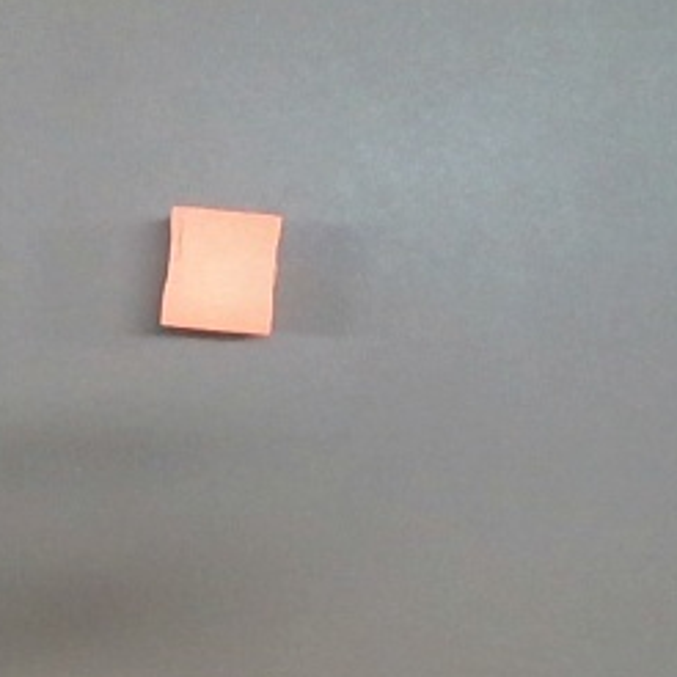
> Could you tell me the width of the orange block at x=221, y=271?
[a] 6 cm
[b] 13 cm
a
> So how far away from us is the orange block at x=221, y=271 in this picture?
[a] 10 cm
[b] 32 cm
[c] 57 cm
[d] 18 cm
c
